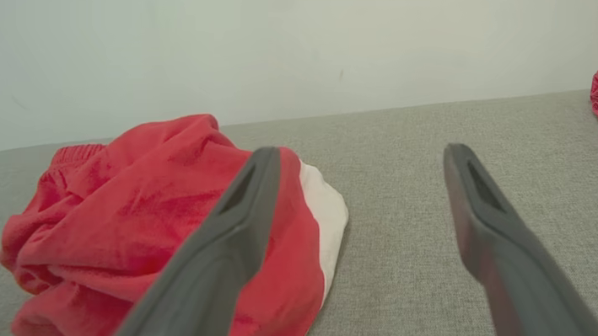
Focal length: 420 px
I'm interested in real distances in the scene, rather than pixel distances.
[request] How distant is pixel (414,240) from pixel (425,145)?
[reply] Approx. 5 inches.
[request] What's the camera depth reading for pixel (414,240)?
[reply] Approx. 10 inches.
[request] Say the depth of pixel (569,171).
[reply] Approx. 11 inches.
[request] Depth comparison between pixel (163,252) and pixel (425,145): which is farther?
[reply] Pixel (425,145).
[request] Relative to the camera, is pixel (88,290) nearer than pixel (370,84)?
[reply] Yes.
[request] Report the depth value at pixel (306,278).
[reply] Approx. 9 inches.
